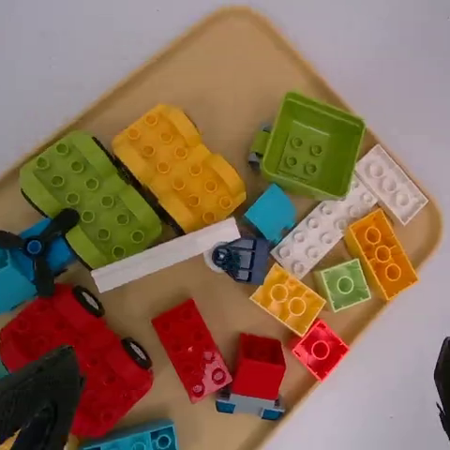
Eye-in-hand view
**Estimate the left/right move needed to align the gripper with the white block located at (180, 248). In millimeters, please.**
50 mm to the left

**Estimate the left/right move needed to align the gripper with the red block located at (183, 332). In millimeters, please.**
51 mm to the left

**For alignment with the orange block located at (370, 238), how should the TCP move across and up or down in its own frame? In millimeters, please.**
90 mm to the right and 62 mm down

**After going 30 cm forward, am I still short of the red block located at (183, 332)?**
No

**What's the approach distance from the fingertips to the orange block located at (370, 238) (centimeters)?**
18.6 cm

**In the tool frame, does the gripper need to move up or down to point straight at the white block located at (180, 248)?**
Down

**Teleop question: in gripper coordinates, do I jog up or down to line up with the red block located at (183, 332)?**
Down

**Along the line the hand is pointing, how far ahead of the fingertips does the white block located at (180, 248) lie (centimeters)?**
13.8 cm

